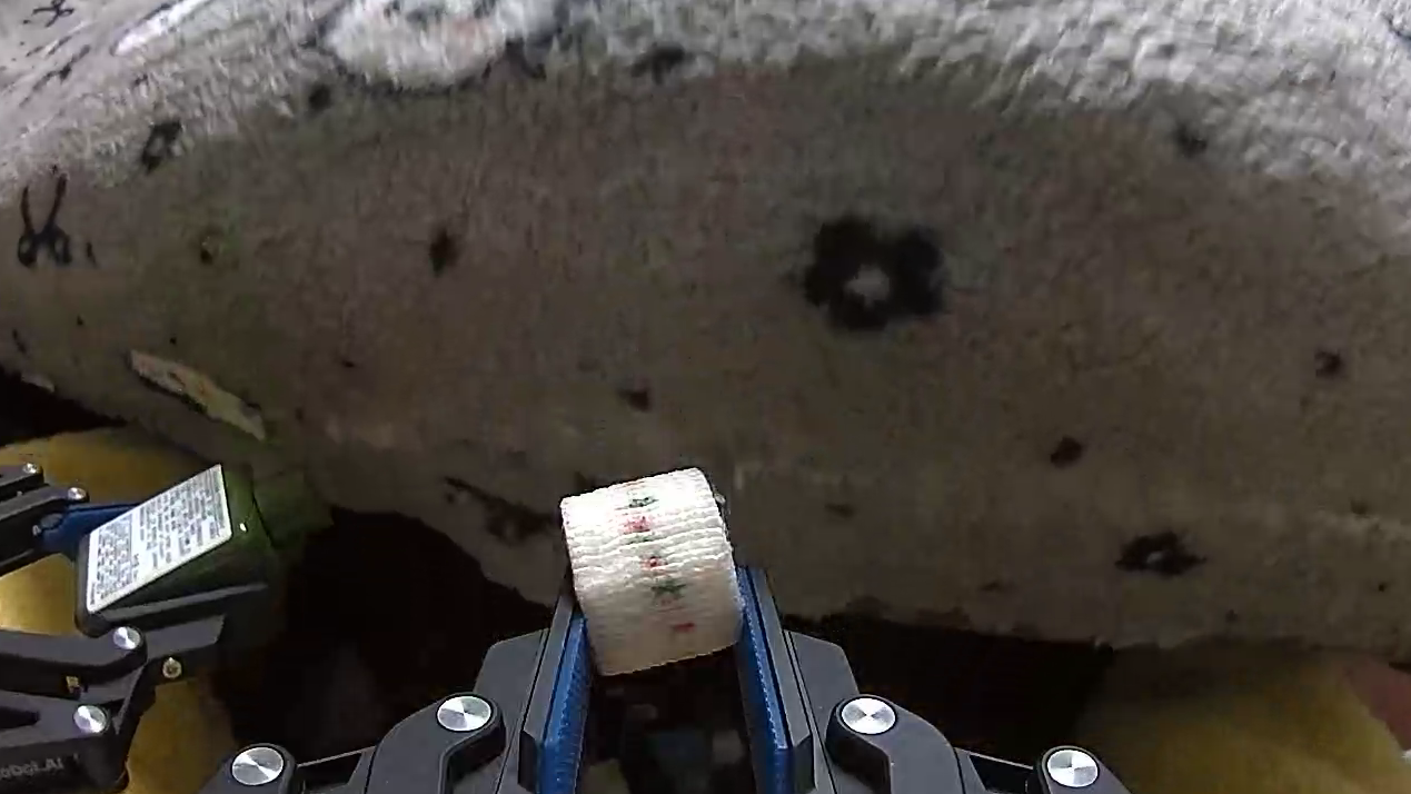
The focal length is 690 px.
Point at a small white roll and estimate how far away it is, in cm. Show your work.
Location: (649, 549)
Edge pixels: (632, 482), (675, 661)
Size in pixels = √((675 - 632)² + (661 - 482)²) = 184 px
True size ≈ 3.2 cm
Depth = focal length × true size / size in pixels = 690 × 3.2 / 184 = 12.0 cm
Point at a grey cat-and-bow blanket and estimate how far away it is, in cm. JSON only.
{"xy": [1014, 178], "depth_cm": 11.4}
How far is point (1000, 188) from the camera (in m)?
0.12
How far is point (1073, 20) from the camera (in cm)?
10.9
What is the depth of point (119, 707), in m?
0.10
